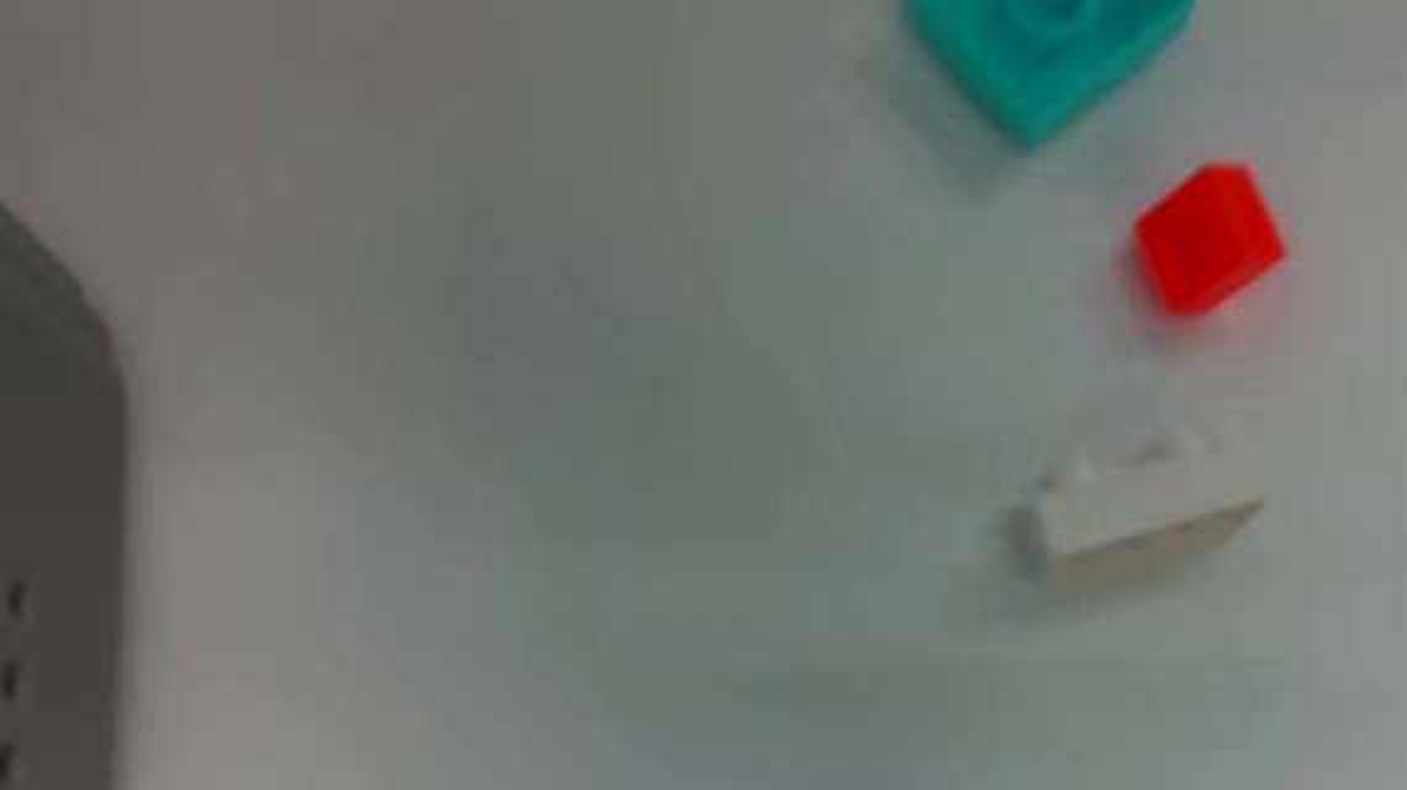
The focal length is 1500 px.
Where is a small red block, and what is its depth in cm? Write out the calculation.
Pixel: (1210, 240)
Edge pixels: (1180, 185), (1233, 291)
Size in pixels = sqrt((1233 - 1180)^2 + (291 - 185)^2) = 119 px
Actual size: about 1.7 cm
Distance from the camera = focal length * actual size / size in pixels = 1500 * 1.7 / 119 = 21.4 cm
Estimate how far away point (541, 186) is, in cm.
23.9
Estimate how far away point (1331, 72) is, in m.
0.237
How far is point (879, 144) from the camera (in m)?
0.238
